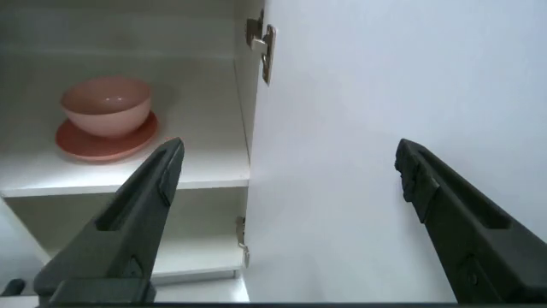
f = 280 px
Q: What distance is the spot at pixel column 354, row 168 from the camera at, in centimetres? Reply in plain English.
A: In this image, the depth of the spot at pixel column 354, row 168 is roughly 17.3 centimeters.
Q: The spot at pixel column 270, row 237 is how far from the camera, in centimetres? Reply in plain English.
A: In this image, the depth of the spot at pixel column 270, row 237 is roughly 37.4 centimeters.
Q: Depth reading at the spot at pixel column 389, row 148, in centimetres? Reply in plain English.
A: The spot at pixel column 389, row 148 appears at a camera distance of 14.2 centimeters.
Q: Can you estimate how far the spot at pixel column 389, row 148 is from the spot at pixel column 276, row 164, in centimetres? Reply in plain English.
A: The 3D distance between the spot at pixel column 276, row 164 and the spot at pixel column 389, row 148 comes to 17.8 centimeters.
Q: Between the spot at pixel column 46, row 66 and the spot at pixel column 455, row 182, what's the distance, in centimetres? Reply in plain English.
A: The vector from the spot at pixel column 46, row 66 to the spot at pixel column 455, row 182 has a length of 81.3 centimeters.
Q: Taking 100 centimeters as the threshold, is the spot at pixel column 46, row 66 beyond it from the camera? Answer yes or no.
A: no
